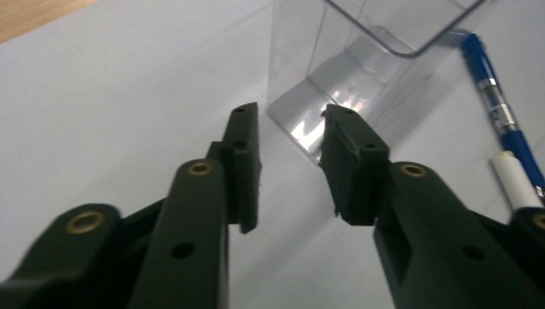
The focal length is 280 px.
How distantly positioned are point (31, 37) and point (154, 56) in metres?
0.090

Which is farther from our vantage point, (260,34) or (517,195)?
(260,34)

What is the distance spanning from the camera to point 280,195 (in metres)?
0.164

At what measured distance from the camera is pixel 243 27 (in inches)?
8.50

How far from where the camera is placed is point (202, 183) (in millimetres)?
73

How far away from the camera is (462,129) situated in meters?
0.190

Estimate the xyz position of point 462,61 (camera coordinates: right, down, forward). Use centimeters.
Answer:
(14.8, -7.2, 21.4)

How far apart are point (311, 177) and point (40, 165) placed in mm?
161

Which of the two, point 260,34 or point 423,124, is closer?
point 423,124

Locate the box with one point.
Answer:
(360, 58)

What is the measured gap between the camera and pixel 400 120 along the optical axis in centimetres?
18.9

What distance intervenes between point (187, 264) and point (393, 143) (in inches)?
6.49

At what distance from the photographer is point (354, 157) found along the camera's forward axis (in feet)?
0.271

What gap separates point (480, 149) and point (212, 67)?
0.628ft

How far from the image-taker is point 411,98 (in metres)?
0.197

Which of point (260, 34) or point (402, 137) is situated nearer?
point (402, 137)

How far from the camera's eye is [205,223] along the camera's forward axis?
0.198 feet

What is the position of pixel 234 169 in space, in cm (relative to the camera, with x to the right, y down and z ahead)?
(-1.1, 0.5, 8.4)
